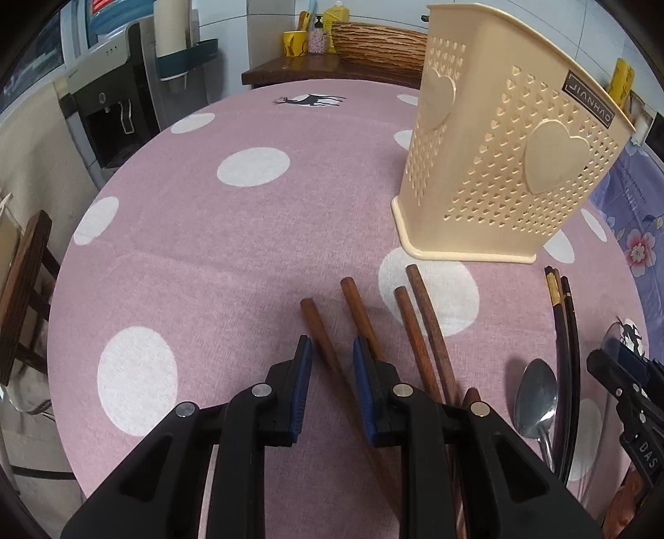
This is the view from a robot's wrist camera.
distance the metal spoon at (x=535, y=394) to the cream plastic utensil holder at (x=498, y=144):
13.1 centimeters
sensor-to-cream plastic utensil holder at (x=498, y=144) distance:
8.7 centimeters
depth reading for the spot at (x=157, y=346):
12.1 centimeters
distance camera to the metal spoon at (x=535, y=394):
9.5 centimeters
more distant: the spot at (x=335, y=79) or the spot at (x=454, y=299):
The spot at (x=335, y=79)
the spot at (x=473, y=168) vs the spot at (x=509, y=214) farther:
The spot at (x=509, y=214)
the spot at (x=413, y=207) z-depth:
15.3 centimeters
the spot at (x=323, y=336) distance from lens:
13.1 centimeters
